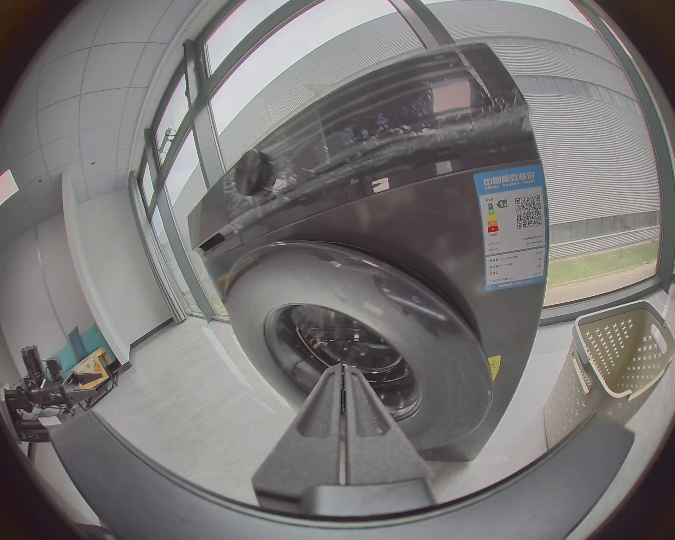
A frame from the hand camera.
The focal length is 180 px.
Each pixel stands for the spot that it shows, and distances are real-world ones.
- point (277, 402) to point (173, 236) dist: 2.285 m
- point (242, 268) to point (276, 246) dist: 0.102 m
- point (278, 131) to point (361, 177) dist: 0.122 m
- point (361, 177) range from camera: 0.155 m
